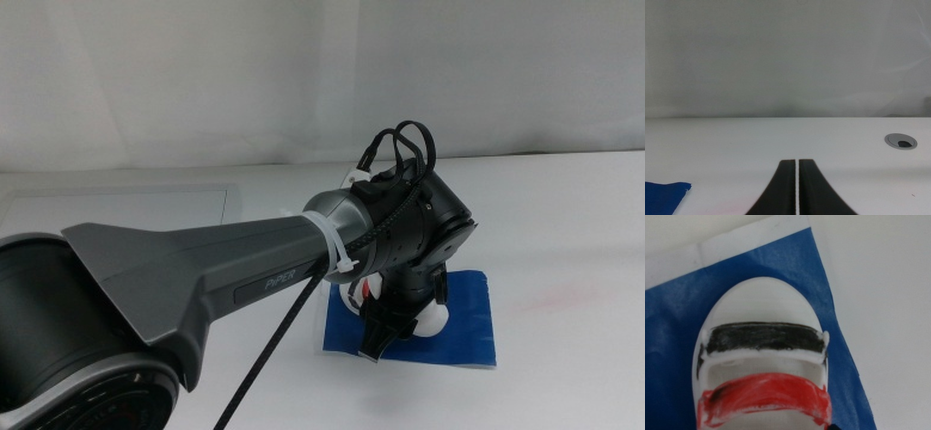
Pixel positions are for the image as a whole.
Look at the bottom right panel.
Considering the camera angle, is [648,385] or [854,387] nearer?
[648,385]

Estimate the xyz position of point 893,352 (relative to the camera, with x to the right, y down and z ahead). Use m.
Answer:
(0.063, 0.018, 0.160)

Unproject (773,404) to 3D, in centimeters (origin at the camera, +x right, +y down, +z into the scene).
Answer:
(-0.6, 3.5, 11.5)

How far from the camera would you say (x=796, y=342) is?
0.125m

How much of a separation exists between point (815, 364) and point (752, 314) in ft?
0.127

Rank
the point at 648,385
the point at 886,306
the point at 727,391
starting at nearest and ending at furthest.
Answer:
the point at 727,391, the point at 648,385, the point at 886,306

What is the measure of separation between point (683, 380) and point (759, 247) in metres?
0.077

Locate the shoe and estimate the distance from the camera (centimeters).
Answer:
[760, 304], 12.8 centimeters

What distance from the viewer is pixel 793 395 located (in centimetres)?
11.9

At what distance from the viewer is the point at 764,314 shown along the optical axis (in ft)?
0.416

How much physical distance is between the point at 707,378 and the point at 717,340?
1.7cm

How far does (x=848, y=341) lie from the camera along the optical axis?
152 millimetres

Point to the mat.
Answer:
(657, 334)

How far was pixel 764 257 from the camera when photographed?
142mm

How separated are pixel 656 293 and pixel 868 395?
12.7 centimetres

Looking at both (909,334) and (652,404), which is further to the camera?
(909,334)

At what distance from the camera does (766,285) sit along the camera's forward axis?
13.3cm

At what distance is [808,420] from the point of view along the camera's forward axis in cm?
12.3

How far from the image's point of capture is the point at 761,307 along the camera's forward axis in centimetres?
12.8
